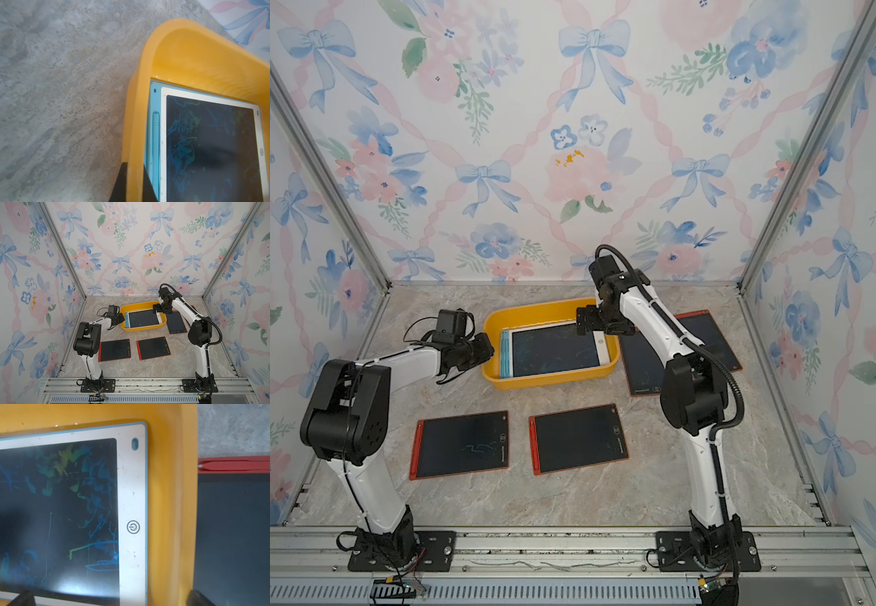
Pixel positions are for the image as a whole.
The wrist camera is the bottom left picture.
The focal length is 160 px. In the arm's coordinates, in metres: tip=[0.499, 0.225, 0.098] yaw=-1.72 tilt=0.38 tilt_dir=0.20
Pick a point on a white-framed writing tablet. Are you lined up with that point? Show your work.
White-framed writing tablet: pixel (32, 514)
Where the gripper would land: (122, 557)
Gap right in the image ≈ -0.092 m
Gap up in the image ≈ 0.036 m
Image right, in the arm's axes = (cos(yaw), sin(yaw)) = (cos(-1.72), sin(-1.72)) = (-0.149, -0.989)
Image up, in the arm's axes = (-sin(yaw), cos(yaw)) = (0.989, -0.149)
Move = gap right * image right + gap up * image up = -0.092 * (-0.149, -0.989) + 0.036 * (0.989, -0.149) = (0.049, 0.086) m
New position = tip + move = (0.499, 0.225) + (0.049, 0.086) = (0.548, 0.311) m
Length of the move = sqrt(0.049^2 + 0.086^2) = 0.099 m
Lined up (within 0.02 m)? 0.099 >= 0.02, so no
